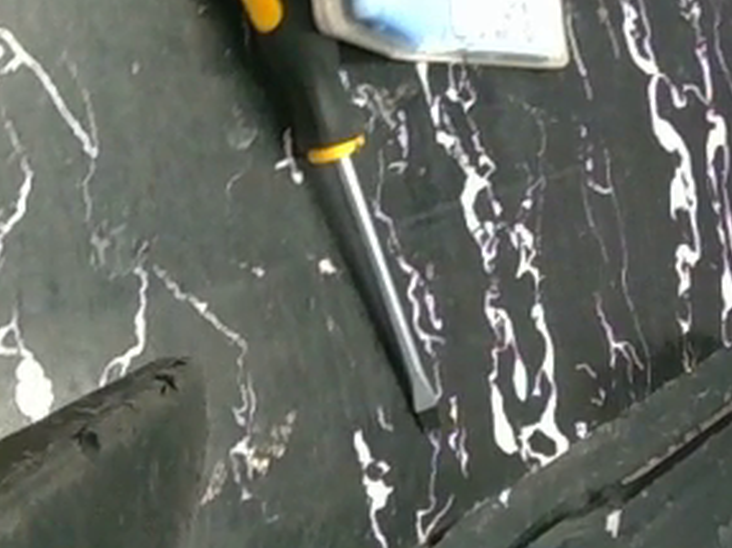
The range from the camera to the surface at 172,513 is 144 millimeters.
The surface at 526,47 sits 395 millimeters from the camera.
Of the surface at 672,21 and the surface at 427,217, the lower depth value goes to the surface at 427,217.
The camera sees the surface at 452,39 at a depth of 372 millimeters.
